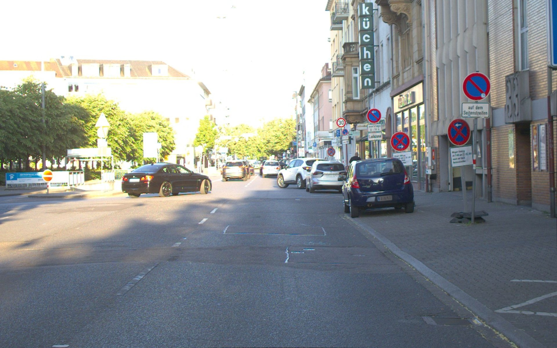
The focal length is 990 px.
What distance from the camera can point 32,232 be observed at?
22603mm

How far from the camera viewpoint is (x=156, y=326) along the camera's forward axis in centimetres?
915

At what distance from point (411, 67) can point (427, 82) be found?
19.0ft

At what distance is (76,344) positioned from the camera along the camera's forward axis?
829cm

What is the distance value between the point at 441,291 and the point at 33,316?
4.97m

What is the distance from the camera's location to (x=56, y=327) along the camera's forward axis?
9176 millimetres

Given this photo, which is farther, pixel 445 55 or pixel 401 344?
pixel 445 55

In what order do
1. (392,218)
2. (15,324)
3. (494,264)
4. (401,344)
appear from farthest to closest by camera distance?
(392,218), (494,264), (15,324), (401,344)

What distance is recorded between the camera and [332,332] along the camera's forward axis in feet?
30.0

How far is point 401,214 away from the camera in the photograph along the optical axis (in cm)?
2634

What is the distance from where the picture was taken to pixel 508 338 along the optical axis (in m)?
8.86

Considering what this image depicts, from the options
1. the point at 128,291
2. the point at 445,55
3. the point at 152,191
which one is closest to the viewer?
the point at 128,291

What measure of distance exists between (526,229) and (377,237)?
9.77 feet

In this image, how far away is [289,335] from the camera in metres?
9.00

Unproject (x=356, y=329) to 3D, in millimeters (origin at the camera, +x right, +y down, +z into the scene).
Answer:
(742, 1470, 9264)

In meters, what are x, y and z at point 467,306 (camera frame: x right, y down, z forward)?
(2.08, 1.47, 10.84)

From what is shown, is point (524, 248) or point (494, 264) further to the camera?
point (524, 248)

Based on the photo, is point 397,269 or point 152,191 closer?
point 397,269

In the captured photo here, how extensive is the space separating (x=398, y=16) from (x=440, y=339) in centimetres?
3800

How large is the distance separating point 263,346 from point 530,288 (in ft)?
14.7

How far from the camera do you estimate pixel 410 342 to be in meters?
8.70

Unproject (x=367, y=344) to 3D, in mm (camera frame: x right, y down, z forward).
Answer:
(776, 1480, 8509)

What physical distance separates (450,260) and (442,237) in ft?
12.7
